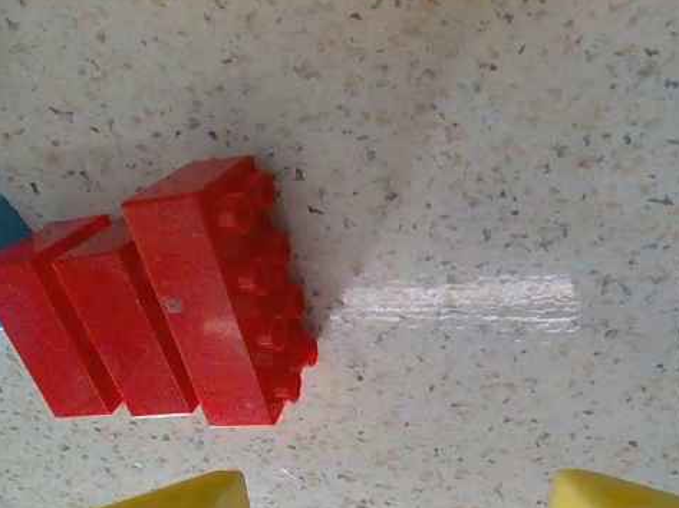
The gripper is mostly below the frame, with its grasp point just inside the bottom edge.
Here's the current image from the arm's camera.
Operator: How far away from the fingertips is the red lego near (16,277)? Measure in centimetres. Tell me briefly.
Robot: Something like 10.8cm.
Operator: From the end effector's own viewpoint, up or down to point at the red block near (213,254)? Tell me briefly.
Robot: Head up to aim at the red block near (213,254).
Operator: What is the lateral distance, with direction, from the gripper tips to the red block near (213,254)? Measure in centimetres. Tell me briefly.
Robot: About 4.1cm to the left, I think.
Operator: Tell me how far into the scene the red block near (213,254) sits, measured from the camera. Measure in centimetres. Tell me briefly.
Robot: Roughly 12.4cm.
